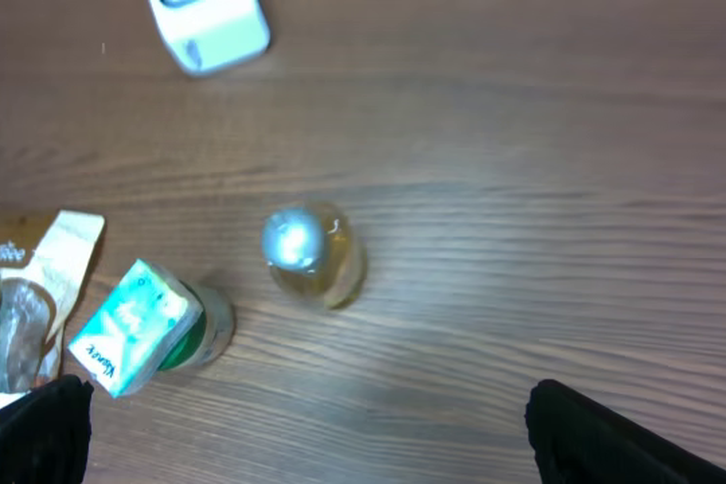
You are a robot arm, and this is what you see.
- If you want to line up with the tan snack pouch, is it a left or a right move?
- left
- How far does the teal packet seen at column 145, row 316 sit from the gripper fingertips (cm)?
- roughly 21.0 cm
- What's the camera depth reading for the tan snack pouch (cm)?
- roughly 38.8 cm
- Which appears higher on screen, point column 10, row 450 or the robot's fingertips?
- the robot's fingertips
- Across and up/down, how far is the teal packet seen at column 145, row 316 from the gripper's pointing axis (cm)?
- left: 11.1 cm, down: 8.6 cm
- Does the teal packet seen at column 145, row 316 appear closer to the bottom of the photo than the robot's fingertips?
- no
